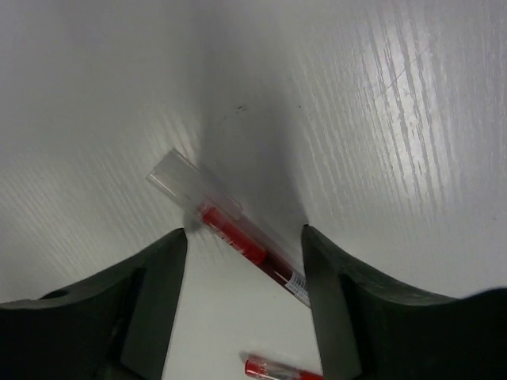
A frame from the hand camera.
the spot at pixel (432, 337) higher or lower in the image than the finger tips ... Lower.
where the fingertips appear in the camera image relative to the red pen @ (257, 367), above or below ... Above.
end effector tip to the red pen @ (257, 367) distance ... 9.8 cm.
